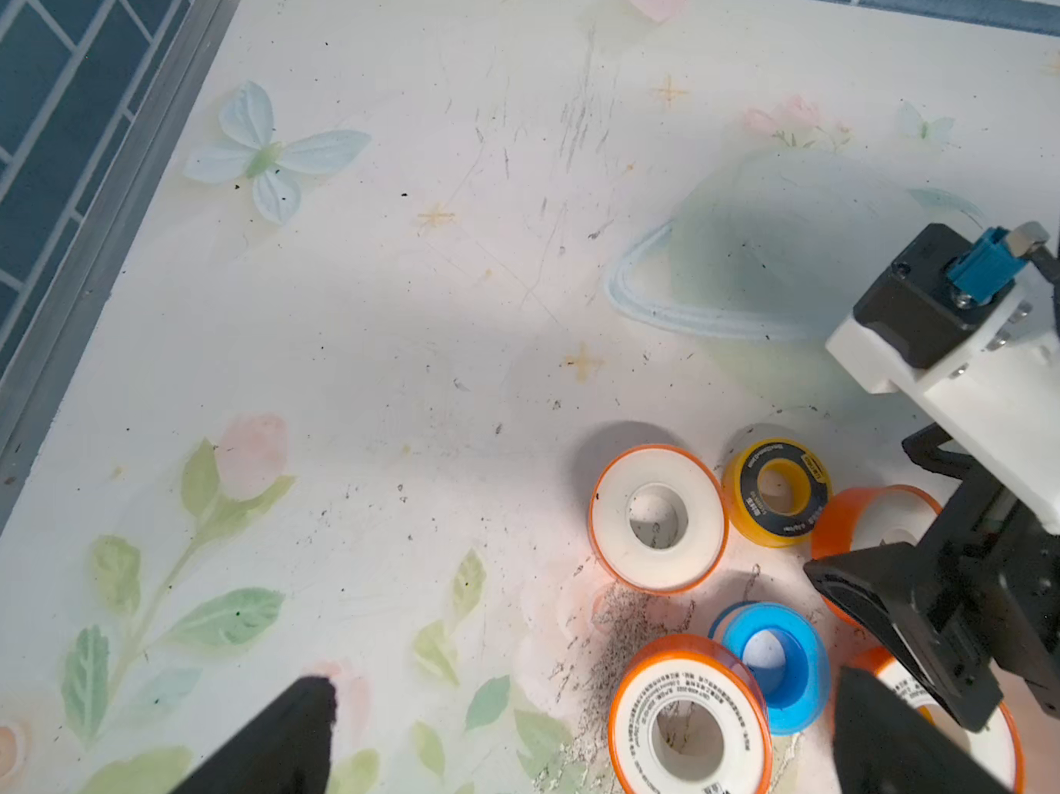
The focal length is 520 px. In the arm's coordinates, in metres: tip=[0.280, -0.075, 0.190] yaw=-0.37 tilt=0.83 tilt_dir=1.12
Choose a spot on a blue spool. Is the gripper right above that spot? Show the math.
Blue spool: at (794, 686)
Where the gripper would land: (549, 624)
Gap right in the image ~ 0.122 m
Gap up in the image ~ -0.027 m
Image right, in the arm's axes = (cos(yaw), sin(yaw)) = (cos(-0.37), sin(-0.37)) = (0.932, -0.362)
Image up, in the arm's axes = (-sin(yaw), cos(yaw)) = (0.362, 0.932)
Move = gap right * image right + gap up * image up = 0.122 * (0.932, -0.362) + (-0.027) * (0.362, 0.932) = (0.104, -0.069) m
New position = tip + move = (0.280, -0.075) + (0.104, -0.069) = (0.384, -0.144) m
Distance to move = sqrt(0.104**2 + (-0.069)**2) = 0.125 m
Lined up (within 0.02 m)? 0.125 >= 0.02, so no
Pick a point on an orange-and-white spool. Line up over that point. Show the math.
Orange-and-white spool: at (707, 779)
Where the gripper would land: (549, 624)
Gap right in the image ~ 0.070 m
Gap up in the image ~ -0.058 m
Image right, in the arm's axes = (cos(yaw), sin(yaw)) = (cos(-0.37), sin(-0.37)) = (0.932, -0.362)
Image up, in the arm's axes = (-sin(yaw), cos(yaw)) = (0.362, 0.932)
Move = gap right * image right + gap up * image up = 0.070 * (0.932, -0.362) + (-0.058) * (0.362, 0.932) = (0.044, -0.079) m
New position = tip + move = (0.280, -0.075) + (0.044, -0.079) = (0.324, -0.154) m
Distance to move = sqrt(0.044**2 + (-0.079)**2) = 0.090 m
Already lined up (within 0.02 m)? 0.090 >= 0.02, so no
